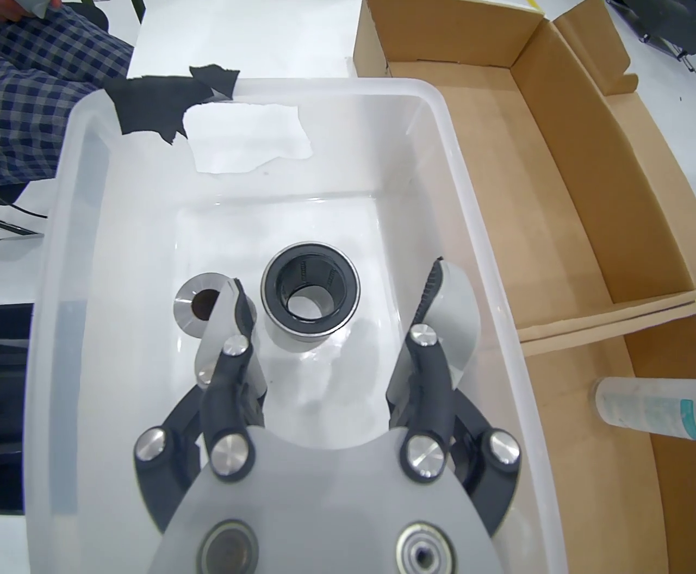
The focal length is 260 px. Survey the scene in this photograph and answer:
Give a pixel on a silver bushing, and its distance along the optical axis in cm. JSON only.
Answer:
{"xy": [187, 311], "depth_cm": 14.4}

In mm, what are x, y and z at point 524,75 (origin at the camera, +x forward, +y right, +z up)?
(286, 226, 244)

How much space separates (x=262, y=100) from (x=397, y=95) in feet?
0.248

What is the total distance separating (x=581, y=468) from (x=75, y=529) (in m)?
0.321

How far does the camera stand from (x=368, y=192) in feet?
0.749

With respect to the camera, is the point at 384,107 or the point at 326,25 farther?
the point at 326,25

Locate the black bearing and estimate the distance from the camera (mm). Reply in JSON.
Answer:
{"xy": [277, 289], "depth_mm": 139}

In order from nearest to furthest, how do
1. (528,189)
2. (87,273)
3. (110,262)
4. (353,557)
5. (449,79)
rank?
(353,557), (87,273), (110,262), (528,189), (449,79)

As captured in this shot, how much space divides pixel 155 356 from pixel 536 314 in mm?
302

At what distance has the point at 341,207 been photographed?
22.8 centimetres

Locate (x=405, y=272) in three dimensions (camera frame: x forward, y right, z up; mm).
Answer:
(200, 52, 5)

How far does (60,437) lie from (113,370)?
0.155ft

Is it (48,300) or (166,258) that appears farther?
(166,258)

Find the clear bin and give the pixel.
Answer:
(466, 180)

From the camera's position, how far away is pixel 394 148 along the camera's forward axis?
0.593ft

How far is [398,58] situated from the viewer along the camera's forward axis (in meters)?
0.282

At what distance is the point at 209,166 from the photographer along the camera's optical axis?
0.578 ft

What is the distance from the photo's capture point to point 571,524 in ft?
0.572

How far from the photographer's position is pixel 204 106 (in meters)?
0.136

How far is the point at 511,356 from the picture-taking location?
0.350ft
